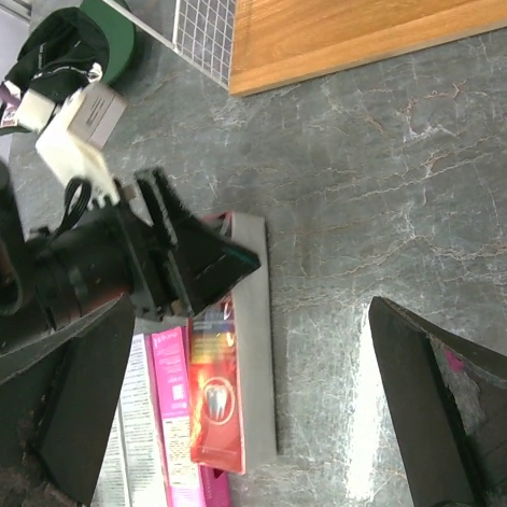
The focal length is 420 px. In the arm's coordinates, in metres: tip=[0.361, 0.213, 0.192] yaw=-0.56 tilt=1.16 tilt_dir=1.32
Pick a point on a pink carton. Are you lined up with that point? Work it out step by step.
Pink carton: pixel (195, 486)
Going straight down, the gripper lands at: (397, 319)
Gap right in the image ~ -0.160 m
Gap up in the image ~ -0.129 m
Image right, in the arm's axes = (cos(yaw), sin(yaw)) = (cos(-0.56), sin(-0.56)) = (0.847, -0.531)
Image up, in the arm's axes = (-sin(yaw), cos(yaw)) = (0.531, 0.847)
Move = gap right * image right + gap up * image up = -0.160 * (0.847, -0.531) + (-0.129) * (0.531, 0.847) = (-0.204, -0.024) m
Goal = tip + move = (0.361, 0.213) + (-0.204, -0.024) = (0.157, 0.189) m
Distance to move = sqrt((-0.204)**2 + (-0.024)**2) = 0.205 m
Lined up (within 0.02 m)? 0.205 >= 0.02, so no
